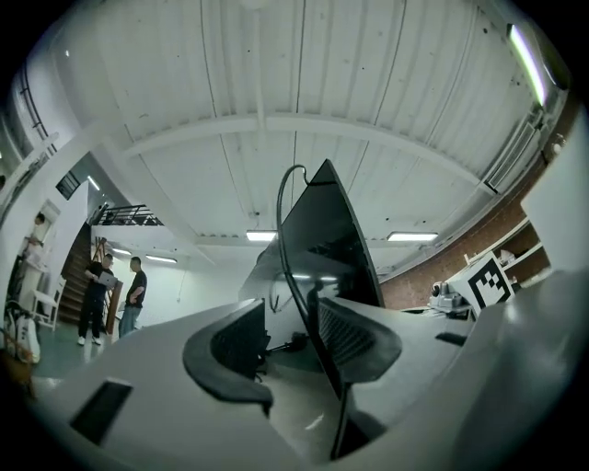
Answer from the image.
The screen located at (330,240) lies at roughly 0.16 meters from the camera.
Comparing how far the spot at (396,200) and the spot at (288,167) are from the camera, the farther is the spot at (396,200).
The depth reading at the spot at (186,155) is 1.20 meters.
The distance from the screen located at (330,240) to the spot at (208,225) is 2.68 meters.
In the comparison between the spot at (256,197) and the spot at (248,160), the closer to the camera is the spot at (248,160).
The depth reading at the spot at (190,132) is 0.85 meters.
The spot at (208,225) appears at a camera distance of 2.31 meters.
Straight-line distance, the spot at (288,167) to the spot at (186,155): 1.17 meters.
